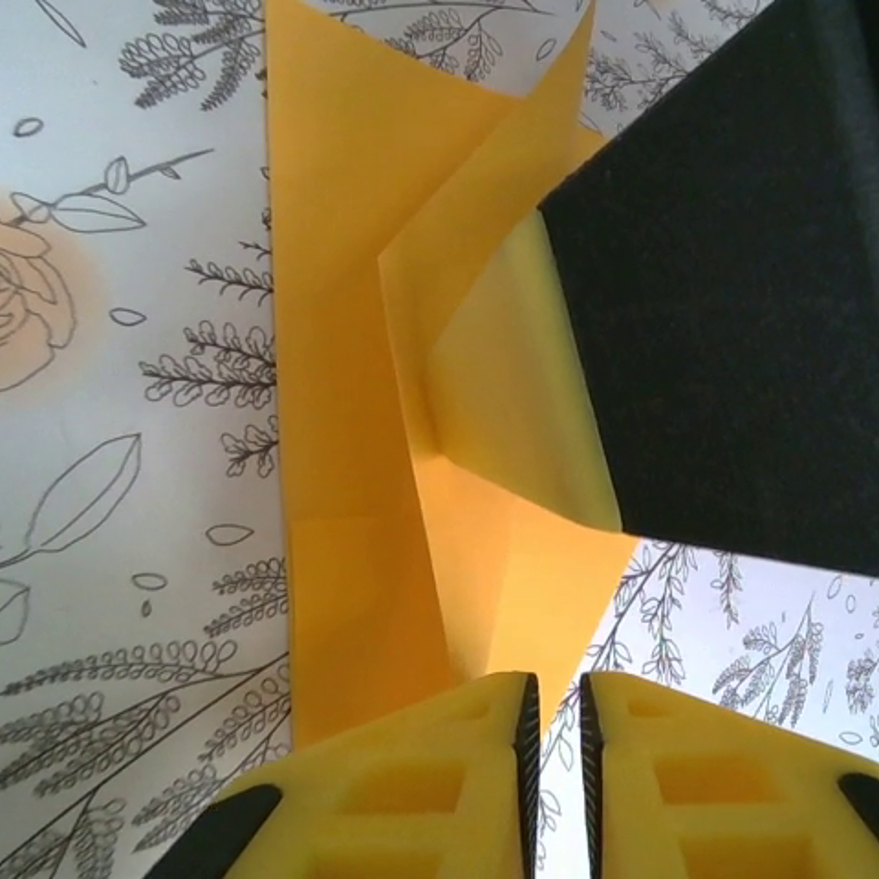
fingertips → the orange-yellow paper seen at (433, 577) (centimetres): 4.9
